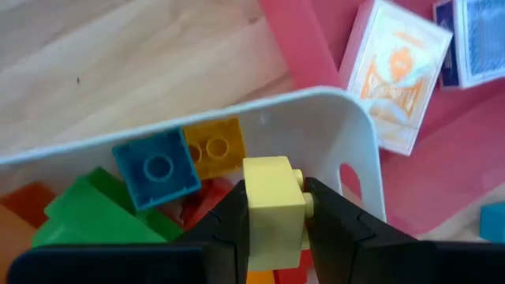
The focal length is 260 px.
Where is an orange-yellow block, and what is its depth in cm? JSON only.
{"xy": [215, 139], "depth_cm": 14.6}
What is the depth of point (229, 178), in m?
0.17
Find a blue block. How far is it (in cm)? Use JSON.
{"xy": [153, 158], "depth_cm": 12.2}
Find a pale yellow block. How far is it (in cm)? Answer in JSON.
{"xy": [276, 199], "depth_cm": 8.9}
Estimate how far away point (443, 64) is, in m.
0.20
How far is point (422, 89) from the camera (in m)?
0.18
